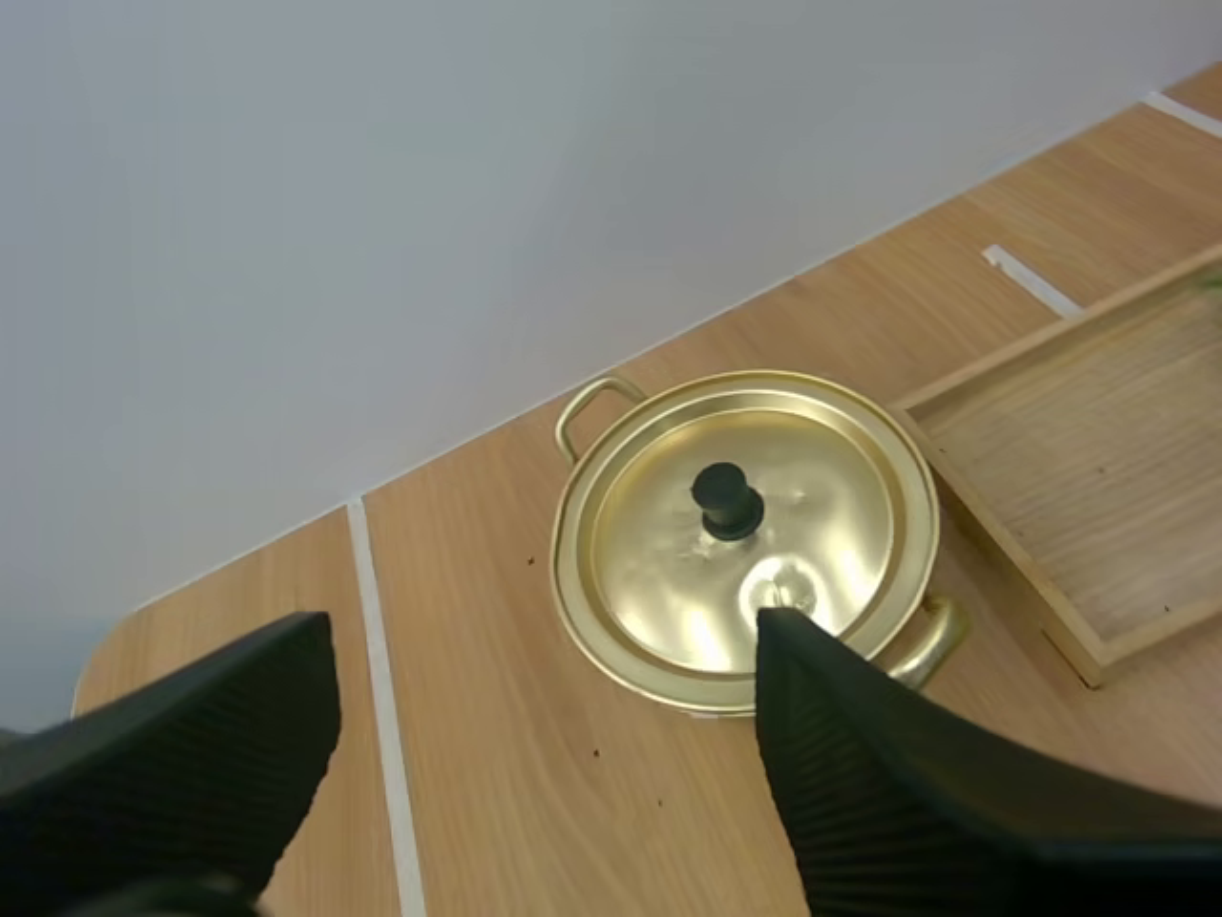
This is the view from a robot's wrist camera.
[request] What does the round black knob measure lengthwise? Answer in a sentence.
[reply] I make the round black knob about 33 millimeters.
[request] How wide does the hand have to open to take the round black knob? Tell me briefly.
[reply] Looks like 22 millimeters.
